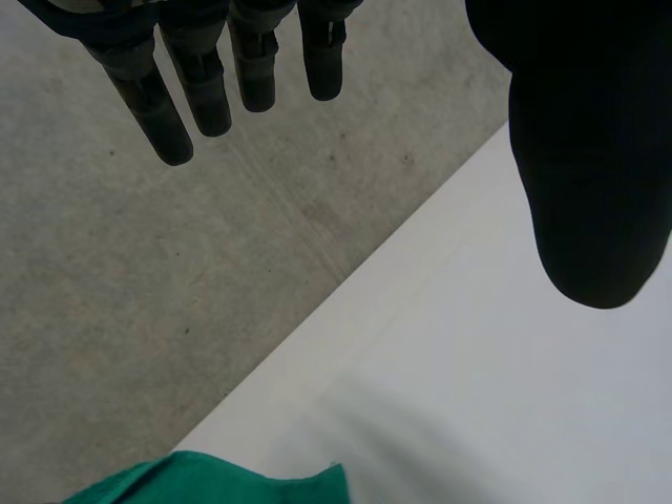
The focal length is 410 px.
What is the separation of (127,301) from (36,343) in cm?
9.8

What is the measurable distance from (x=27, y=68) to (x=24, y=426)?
382mm

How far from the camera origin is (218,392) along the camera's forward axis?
0.537 metres

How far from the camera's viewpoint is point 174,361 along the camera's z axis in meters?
0.511

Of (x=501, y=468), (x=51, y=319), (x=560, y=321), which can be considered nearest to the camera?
(x=501, y=468)

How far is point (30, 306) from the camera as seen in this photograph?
43.9 centimetres

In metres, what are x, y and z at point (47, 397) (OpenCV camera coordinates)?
(-0.318, 0.156, 0.449)

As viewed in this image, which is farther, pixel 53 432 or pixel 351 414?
pixel 53 432

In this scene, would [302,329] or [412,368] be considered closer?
[412,368]

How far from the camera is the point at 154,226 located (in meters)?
0.496

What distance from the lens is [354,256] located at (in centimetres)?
63.0

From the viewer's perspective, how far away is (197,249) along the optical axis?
521 mm

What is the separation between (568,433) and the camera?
0.763ft

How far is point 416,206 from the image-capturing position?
0.681m

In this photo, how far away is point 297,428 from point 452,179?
487 millimetres

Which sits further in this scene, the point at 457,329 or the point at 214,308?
the point at 214,308

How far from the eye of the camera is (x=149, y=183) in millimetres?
491

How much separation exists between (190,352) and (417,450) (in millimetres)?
338

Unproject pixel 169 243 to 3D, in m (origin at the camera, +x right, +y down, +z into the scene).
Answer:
(-0.205, -0.015, 0.504)

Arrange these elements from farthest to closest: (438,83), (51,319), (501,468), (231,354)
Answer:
(438,83) > (231,354) > (51,319) > (501,468)

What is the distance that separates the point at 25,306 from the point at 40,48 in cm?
27.5

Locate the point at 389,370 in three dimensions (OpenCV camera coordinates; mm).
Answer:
(48, 105, 376)

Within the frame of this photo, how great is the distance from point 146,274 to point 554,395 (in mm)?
440
